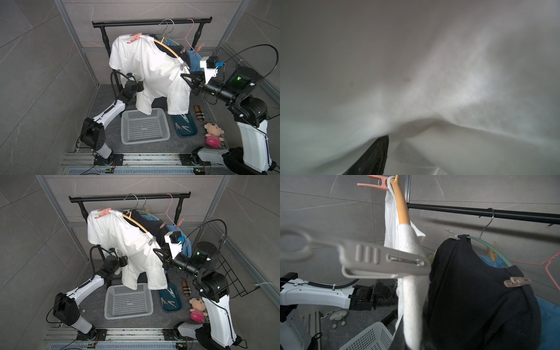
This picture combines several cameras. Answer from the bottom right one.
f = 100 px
please estimate depth for the black shirt at (484, 296)
Reply in plain English.
=> Relative to the camera, the black shirt at (484, 296) sits at a depth of 11.0 in.
how far past point (527, 235) is point (358, 202), depth-wise
Reply in plain English.
=> The depth of point (358, 202) exceeds that of point (527, 235) by 9.3 in.
Tell me the distance from the camera to point (481, 337). Reply in plain English.
=> Relative to the camera, point (481, 337) sits at a depth of 11.4 in.
Please report the distance between the lens and point (330, 233). Reply in plain English.
=> From the look of it, point (330, 233) is 22.7 in from the camera.
